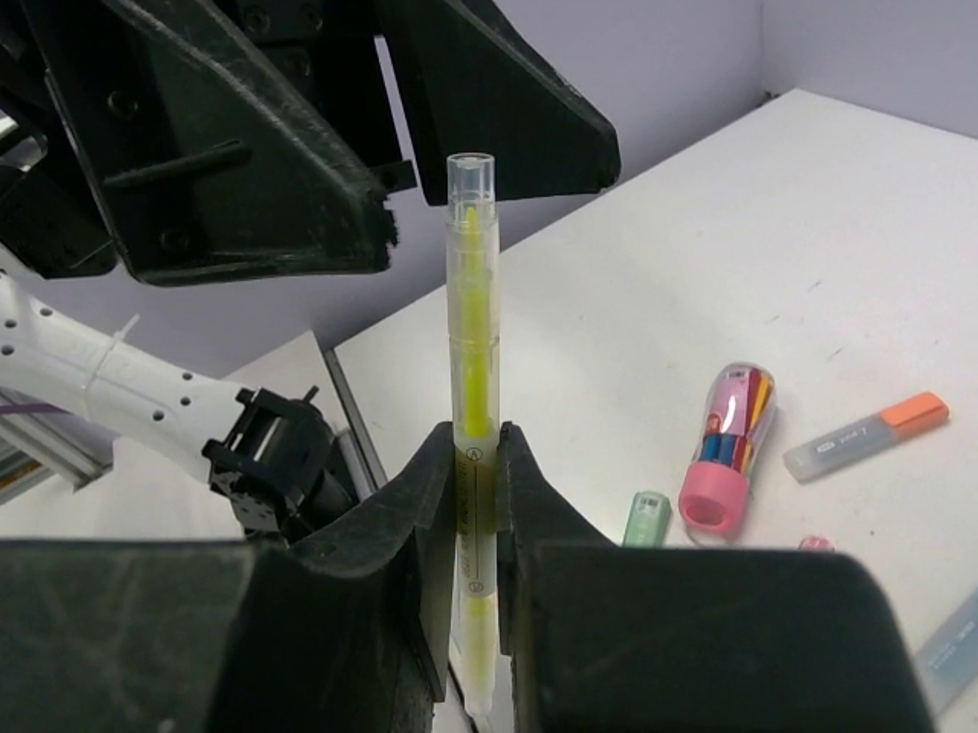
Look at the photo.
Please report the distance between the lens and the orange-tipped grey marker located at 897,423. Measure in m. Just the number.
0.420

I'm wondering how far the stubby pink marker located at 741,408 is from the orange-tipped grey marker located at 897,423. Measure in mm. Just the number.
107

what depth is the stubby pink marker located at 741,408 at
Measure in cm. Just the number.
43.7

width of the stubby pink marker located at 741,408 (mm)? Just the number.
37

